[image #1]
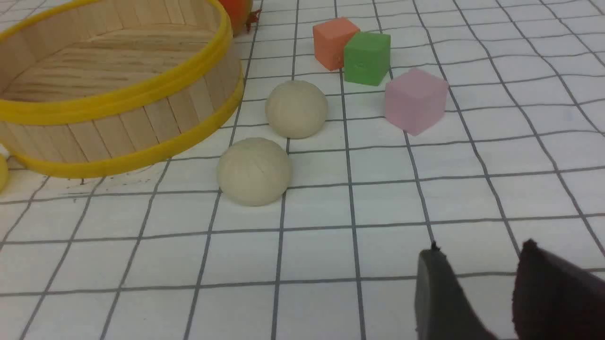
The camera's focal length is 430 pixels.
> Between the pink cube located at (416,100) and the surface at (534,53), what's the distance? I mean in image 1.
161 mm
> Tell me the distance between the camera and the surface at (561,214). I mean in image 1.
266 mm
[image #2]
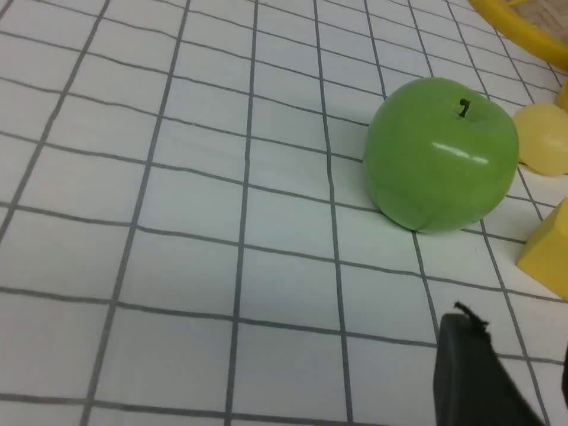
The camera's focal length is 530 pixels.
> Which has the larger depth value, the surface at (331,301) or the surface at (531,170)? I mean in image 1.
the surface at (531,170)
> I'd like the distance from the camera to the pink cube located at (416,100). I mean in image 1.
321 mm
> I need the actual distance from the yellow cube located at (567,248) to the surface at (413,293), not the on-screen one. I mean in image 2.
89 mm
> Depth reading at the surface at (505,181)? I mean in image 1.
292 mm
